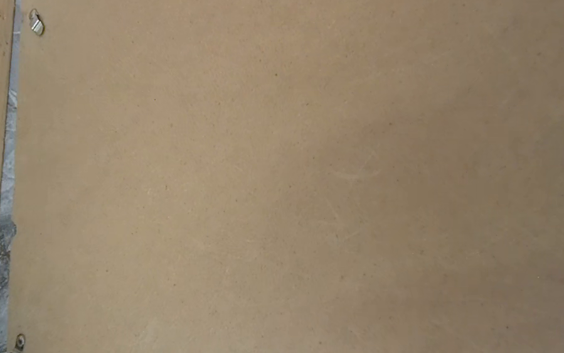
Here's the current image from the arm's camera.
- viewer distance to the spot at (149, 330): 7.7 inches
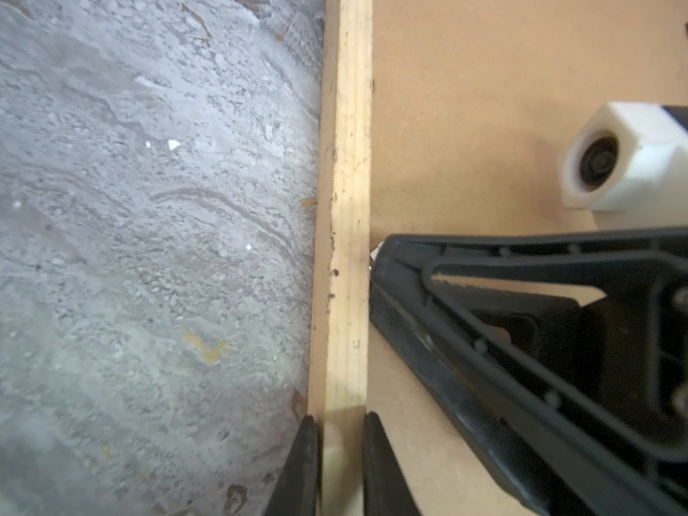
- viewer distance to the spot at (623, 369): 2.6 inches
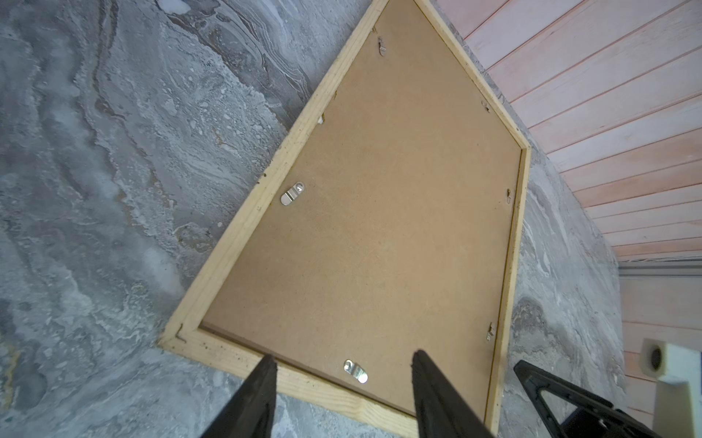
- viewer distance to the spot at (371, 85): 9.9 inches
